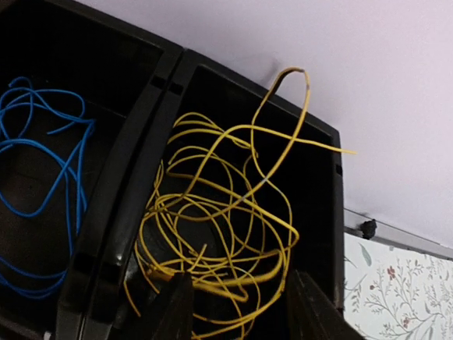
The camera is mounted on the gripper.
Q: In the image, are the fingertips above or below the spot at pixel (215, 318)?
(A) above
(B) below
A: (A) above
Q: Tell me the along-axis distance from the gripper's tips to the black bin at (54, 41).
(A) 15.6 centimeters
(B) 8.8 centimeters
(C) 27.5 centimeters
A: (B) 8.8 centimeters
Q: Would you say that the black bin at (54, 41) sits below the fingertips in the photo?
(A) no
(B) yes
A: (A) no
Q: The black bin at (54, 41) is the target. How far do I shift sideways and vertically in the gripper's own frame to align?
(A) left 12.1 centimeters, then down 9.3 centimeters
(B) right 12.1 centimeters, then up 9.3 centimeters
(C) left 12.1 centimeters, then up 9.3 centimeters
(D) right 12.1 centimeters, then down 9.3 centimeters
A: (C) left 12.1 centimeters, then up 9.3 centimeters
